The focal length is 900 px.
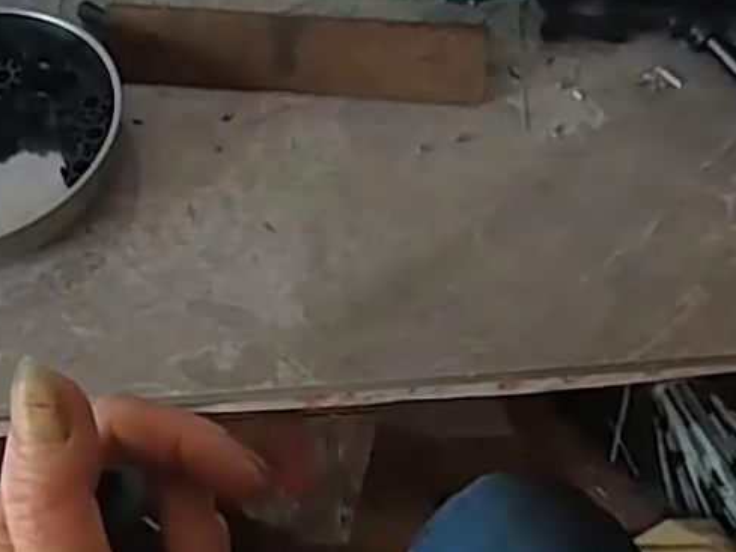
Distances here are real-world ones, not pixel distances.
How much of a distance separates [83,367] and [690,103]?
30.1 centimetres

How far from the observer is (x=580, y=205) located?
16.26 inches

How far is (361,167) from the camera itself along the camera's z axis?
0.41 meters

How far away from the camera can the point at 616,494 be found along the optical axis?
3.812 feet

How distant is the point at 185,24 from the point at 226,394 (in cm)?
18.4

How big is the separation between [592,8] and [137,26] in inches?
8.94

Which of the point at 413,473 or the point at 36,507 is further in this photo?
the point at 413,473

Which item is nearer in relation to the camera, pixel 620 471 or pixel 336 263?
pixel 336 263

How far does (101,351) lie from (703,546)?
93.7cm

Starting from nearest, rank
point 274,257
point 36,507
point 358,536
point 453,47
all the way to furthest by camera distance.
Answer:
point 36,507, point 274,257, point 453,47, point 358,536

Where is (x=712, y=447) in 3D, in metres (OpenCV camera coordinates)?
(0.386, 0.192, 1.143)

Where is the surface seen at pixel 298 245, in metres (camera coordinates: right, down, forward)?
(-0.031, -0.013, 0.391)

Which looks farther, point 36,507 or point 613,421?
point 613,421

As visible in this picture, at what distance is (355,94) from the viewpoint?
0.43 m

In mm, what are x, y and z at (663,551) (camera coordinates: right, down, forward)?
(326, 309, 1133)

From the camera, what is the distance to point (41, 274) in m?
0.37

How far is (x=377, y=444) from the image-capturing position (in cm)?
114.4

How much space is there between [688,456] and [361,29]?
2.919ft

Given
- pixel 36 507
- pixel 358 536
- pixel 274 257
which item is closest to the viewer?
pixel 36 507

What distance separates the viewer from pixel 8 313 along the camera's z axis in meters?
0.36

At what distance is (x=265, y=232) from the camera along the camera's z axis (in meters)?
0.39

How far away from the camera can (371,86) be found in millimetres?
433

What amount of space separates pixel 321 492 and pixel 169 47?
0.80 metres
